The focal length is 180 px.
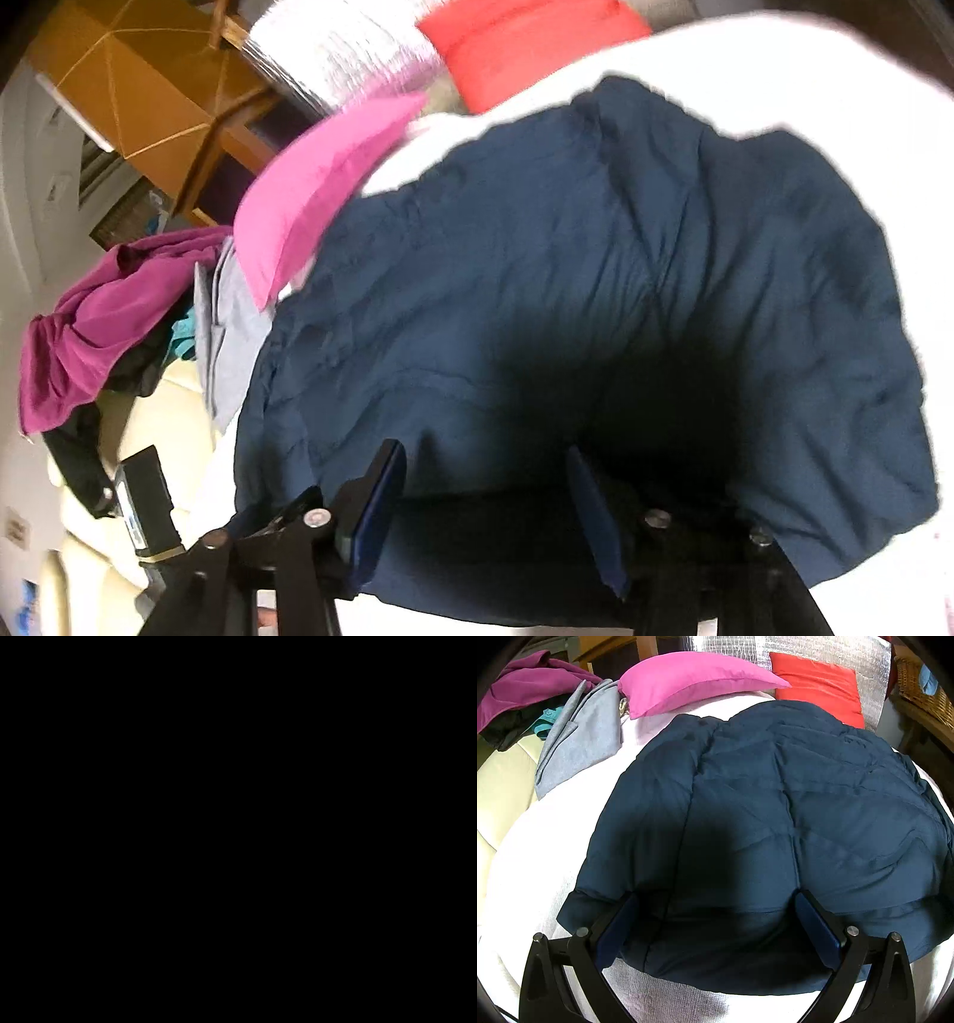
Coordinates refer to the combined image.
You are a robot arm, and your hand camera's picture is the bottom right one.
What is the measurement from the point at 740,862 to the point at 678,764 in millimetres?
97

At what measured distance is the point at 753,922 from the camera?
0.10 m

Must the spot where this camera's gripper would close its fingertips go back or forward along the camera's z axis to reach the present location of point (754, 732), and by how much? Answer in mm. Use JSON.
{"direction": "forward", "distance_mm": 32}

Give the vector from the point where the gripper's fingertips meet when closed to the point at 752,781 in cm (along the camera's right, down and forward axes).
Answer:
(2.9, -8.1, 0.6)

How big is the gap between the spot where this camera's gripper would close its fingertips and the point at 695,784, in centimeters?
8.1

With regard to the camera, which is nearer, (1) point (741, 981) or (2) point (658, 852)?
(1) point (741, 981)

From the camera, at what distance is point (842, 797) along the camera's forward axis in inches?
4.73

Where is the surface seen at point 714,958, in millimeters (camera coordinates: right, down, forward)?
(-1, 68, 90)

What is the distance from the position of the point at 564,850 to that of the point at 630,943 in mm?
168

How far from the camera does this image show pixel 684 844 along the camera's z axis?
0.12m

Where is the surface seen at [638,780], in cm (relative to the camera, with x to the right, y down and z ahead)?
(-6.7, -5.2, 14.2)

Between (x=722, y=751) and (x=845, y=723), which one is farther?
(x=845, y=723)

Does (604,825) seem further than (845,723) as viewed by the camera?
No

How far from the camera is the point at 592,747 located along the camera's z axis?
1.083ft

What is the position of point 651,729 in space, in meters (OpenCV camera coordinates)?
(-0.166, -0.284, 0.388)

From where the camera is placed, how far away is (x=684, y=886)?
111 millimetres

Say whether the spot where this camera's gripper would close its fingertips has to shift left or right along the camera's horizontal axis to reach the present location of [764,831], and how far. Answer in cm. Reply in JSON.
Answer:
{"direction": "right", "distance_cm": 3.3}

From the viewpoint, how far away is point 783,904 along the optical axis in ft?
0.34

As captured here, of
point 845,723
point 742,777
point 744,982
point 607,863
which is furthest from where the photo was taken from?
point 845,723

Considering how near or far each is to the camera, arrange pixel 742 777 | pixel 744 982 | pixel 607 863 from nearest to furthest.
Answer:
pixel 744 982 < pixel 607 863 < pixel 742 777

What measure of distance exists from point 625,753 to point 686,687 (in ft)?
0.64

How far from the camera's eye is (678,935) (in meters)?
0.10

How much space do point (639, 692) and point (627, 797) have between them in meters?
0.30

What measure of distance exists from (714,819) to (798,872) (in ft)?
0.22

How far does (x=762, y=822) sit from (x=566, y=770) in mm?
460

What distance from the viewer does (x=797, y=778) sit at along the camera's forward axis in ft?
0.43

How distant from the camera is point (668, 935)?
0.10 metres
